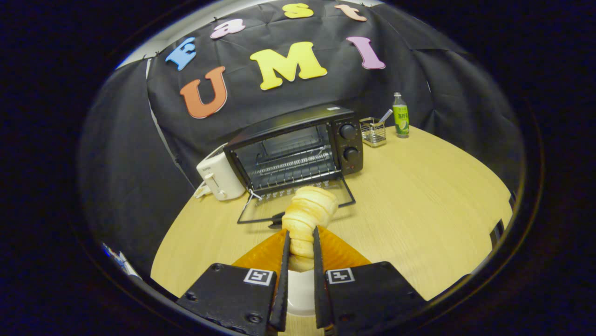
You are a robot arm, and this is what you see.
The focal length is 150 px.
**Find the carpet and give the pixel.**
Not in the image

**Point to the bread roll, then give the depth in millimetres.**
column 308, row 215, 144 mm

